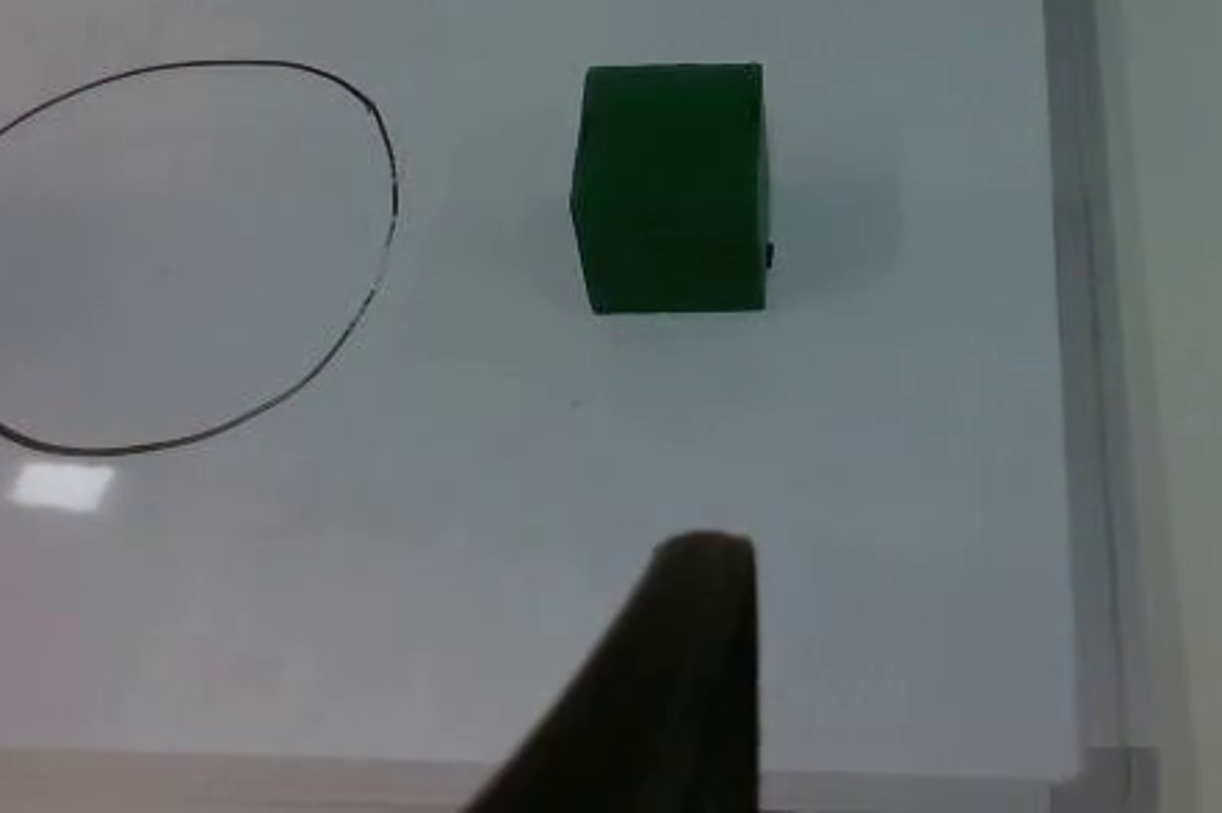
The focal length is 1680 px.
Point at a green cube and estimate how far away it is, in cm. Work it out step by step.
Pixel: (670, 186)
Edges: (667, 64), (674, 310)
Size in the image = sqrt((674 - 667)^2 + (310 - 64)^2) = 246 px
True size: about 6.8 cm
Distance = focal length * true size / size in the image = 1680 * 6.8 / 246 = 46.4 cm
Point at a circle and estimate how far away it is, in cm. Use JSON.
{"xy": [153, 253], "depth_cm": 49.8}
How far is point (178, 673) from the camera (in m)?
0.411
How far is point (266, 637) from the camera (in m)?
0.416
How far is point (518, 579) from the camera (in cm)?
42.2
